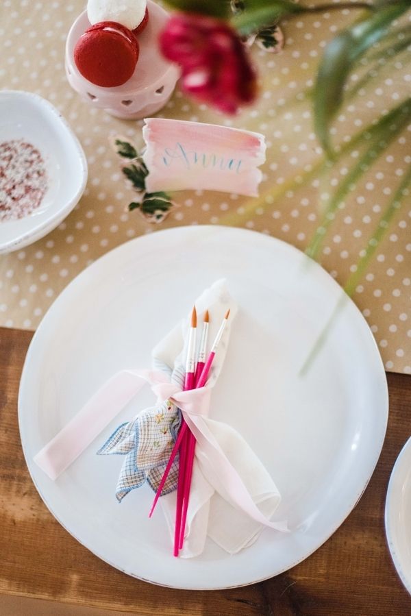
The z-distance from the camera to the red macaron at column 107, row 54 is 612 mm.
The distance separating the red macaron at column 107, row 54 and the place card at column 201, row 157 is roughly 102 mm.
The place card sits 634 mm from the camera.
The distance from the camera to the white napkin is 598 mm.
Seen from the camera, the shallow white dish at column 262, row 347 lies at a depth of 632 mm.
The point at column 52, row 377 lies at roughly 631 mm from the camera.
